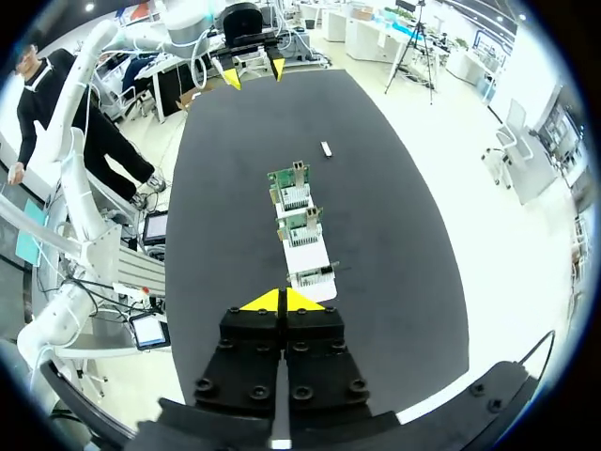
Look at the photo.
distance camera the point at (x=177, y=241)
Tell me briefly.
About 421 mm from the camera.

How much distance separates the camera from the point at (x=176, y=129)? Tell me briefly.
Roughly 1787 mm.

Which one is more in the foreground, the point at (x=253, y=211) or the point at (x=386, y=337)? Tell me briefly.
The point at (x=386, y=337), I think.

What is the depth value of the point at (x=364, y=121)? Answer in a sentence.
It's roughly 525 mm from the lens.

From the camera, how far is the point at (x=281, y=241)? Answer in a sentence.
It's roughly 402 mm from the lens.

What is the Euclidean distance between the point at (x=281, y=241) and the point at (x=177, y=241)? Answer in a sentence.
They're about 251 mm apart.

